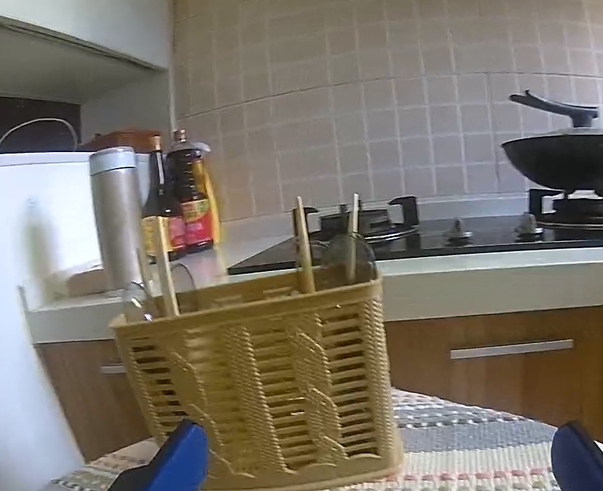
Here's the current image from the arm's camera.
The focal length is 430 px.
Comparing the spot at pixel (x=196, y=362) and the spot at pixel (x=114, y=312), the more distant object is the spot at pixel (x=114, y=312).
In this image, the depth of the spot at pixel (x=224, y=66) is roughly 106.8cm.
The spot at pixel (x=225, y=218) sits 112.1cm from the camera.
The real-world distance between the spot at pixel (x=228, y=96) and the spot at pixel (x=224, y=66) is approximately 8.8cm.
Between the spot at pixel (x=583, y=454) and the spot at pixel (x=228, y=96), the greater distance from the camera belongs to the spot at pixel (x=228, y=96).
